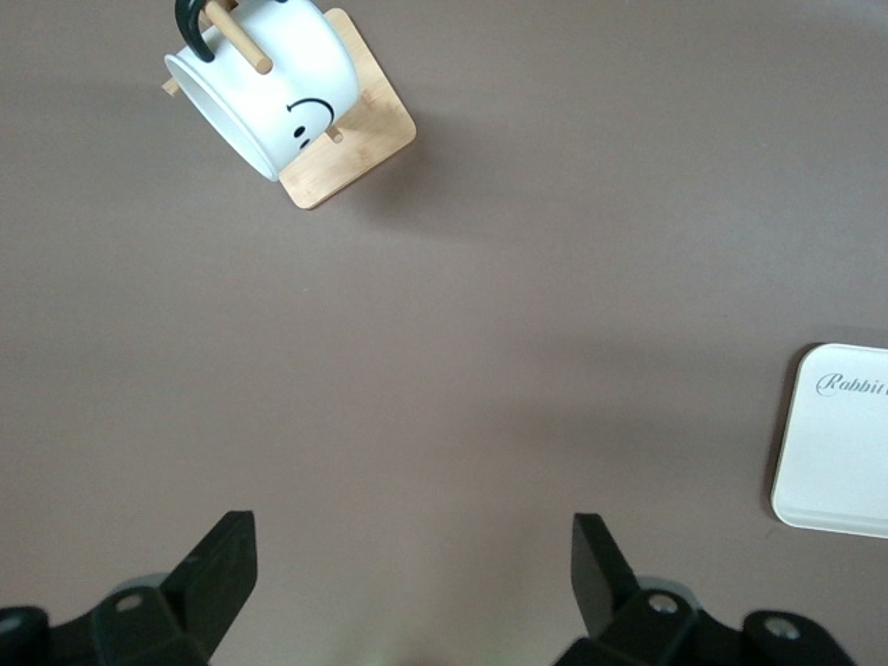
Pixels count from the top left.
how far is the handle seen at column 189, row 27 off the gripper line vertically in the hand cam Up by 8.7 inches.
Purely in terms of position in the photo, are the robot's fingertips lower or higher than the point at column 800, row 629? Higher.
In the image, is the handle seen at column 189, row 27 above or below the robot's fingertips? Above.
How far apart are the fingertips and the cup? 10.7 inches.
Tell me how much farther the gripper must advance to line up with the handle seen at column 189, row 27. 5.7 inches.
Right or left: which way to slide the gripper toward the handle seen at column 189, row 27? Left.
